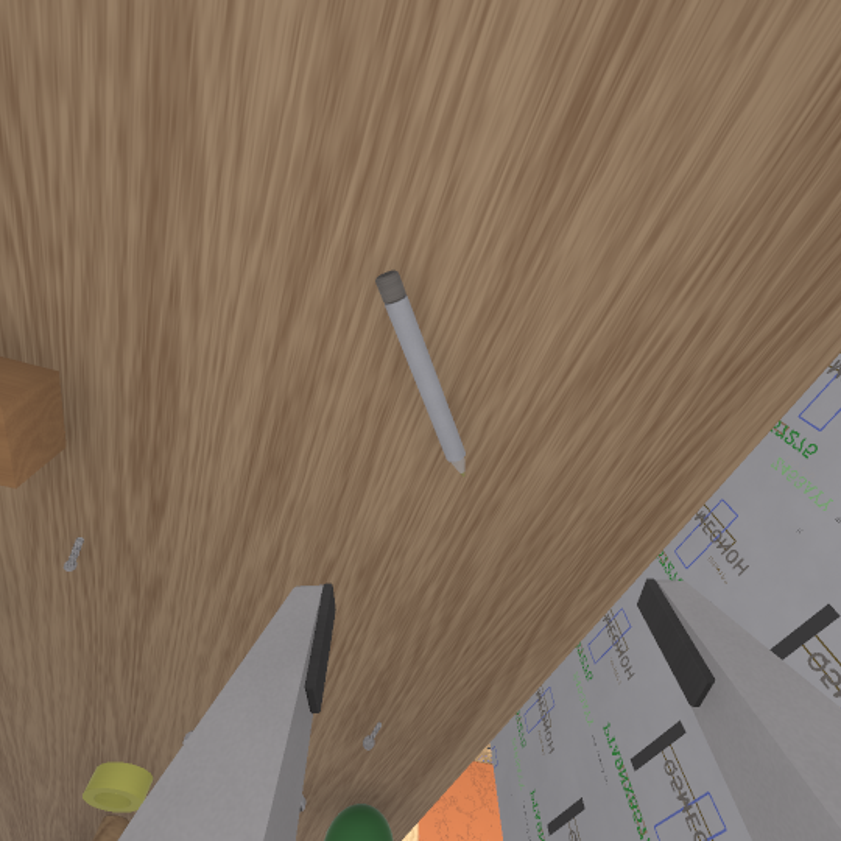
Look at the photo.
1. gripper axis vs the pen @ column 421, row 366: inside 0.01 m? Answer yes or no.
No
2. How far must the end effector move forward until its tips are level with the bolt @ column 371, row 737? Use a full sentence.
In the pointing direction, the distance still to close between the jaws and the bolt @ column 371, row 737 is 10.5 cm.
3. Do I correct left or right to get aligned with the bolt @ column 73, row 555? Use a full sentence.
To center on the bolt @ column 73, row 555, the arm must translate left.
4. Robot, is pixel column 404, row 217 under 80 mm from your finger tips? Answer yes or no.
No
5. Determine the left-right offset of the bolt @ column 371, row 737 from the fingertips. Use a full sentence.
The left/right gap between the gripper fingers and the bolt @ column 371, row 737 measures 5.0 cm to the left.
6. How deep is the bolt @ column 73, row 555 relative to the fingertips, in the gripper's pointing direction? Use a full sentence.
The along-axis distance from the fingertips to the bolt @ column 73, row 555 works out to 10.8 cm.
